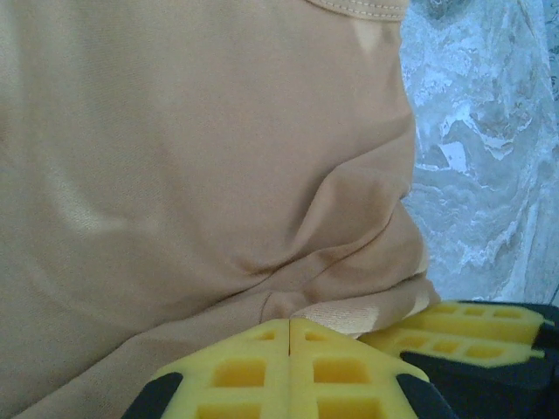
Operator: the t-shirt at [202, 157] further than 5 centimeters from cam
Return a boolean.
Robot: True
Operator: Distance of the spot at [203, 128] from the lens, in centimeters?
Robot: 11
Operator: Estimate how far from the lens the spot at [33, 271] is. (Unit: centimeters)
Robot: 8
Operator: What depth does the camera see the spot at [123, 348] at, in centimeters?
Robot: 10
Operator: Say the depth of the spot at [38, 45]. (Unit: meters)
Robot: 0.08
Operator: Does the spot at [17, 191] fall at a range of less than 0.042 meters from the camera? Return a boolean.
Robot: False
